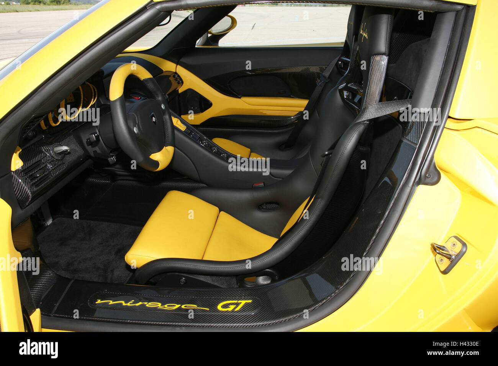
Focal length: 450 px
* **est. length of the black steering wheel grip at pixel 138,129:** 33.8cm
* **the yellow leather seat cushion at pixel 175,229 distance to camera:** 136.9cm
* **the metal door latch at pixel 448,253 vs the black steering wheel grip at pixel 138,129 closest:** the metal door latch
